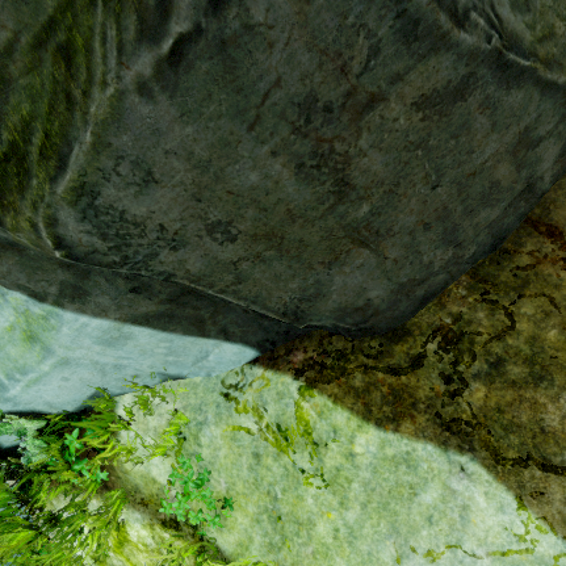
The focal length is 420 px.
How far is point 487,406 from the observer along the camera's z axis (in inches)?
99.4

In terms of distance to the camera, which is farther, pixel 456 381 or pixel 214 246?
pixel 456 381

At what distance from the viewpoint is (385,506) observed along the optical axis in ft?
8.56

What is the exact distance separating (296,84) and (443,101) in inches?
25.9

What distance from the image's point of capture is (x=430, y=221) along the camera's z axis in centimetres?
225

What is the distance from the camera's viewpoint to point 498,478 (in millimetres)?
2418

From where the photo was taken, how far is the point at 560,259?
2.71m

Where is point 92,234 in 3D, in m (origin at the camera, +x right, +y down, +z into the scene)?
(-0.79, -0.19, 1.92)

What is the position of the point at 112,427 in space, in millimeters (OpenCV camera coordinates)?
(-1246, 1085, 3161)

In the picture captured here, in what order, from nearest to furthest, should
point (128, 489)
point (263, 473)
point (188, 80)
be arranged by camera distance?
point (188, 80), point (263, 473), point (128, 489)

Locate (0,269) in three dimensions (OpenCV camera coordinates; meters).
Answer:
(-1.46, -0.04, 2.42)

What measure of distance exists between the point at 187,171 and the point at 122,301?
121cm

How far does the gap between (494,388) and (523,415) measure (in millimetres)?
247

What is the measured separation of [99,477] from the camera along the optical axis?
132 inches

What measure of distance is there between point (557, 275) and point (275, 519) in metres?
2.63

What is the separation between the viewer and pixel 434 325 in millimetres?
2762

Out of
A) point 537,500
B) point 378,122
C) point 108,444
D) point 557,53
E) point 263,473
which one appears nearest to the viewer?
point 378,122

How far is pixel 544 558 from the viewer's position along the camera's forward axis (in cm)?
224

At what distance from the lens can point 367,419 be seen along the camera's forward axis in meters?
2.73

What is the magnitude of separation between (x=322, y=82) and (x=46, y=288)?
192cm

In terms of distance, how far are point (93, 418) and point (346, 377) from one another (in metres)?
1.90

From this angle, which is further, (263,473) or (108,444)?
(108,444)

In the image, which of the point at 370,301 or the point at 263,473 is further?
the point at 263,473
